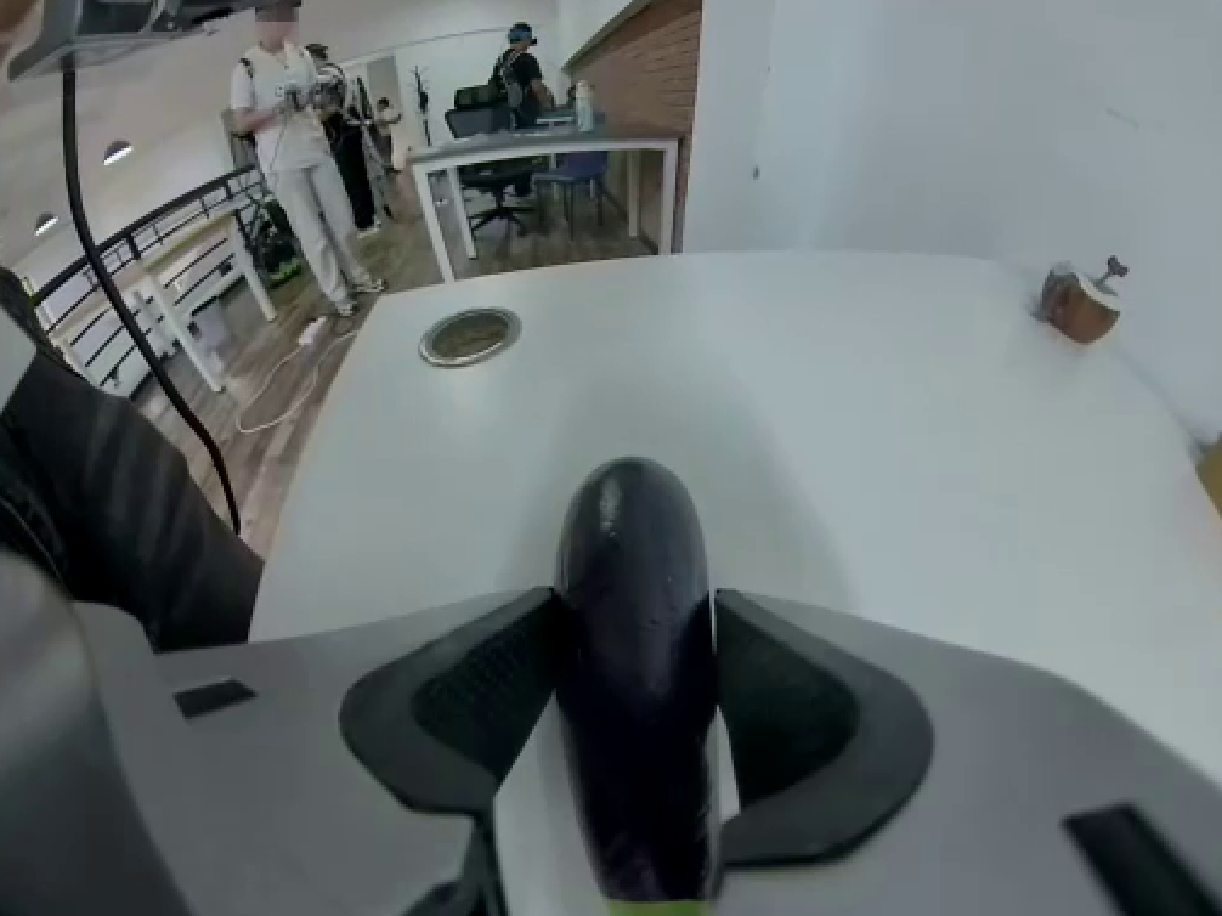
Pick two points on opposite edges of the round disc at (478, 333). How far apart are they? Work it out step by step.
Physical span ≈ 7.0 cm
Endpoints: (422, 353), (519, 320)
Apparent span = sqrt((519 - 422)^2 + (353 - 320)^2) = 102 px
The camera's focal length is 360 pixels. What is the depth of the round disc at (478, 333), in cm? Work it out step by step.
Depth = focal length * physical span / apparent span = 360 * 7.0 / 102 = 24.7 cm
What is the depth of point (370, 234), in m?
3.043
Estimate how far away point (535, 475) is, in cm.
16.4
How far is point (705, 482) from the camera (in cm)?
16.4
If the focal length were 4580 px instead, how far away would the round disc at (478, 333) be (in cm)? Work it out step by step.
Depth = focal length * physical span / apparent span = 4580 * 7.0 / 102 = 314.3 cm
